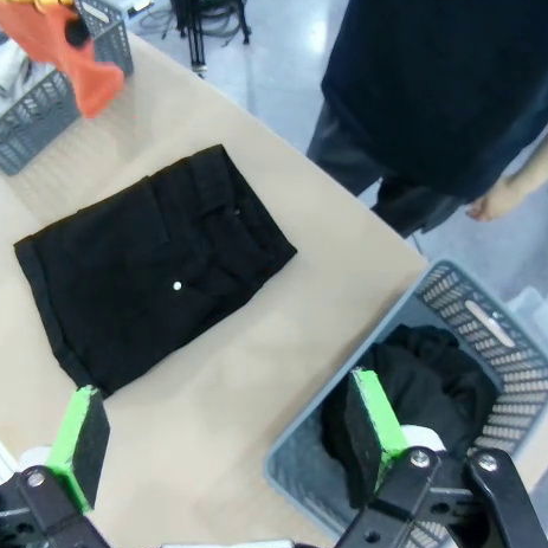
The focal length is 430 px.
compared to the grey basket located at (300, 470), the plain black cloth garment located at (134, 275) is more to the left in this shot.
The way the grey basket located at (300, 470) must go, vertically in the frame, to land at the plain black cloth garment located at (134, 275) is up.
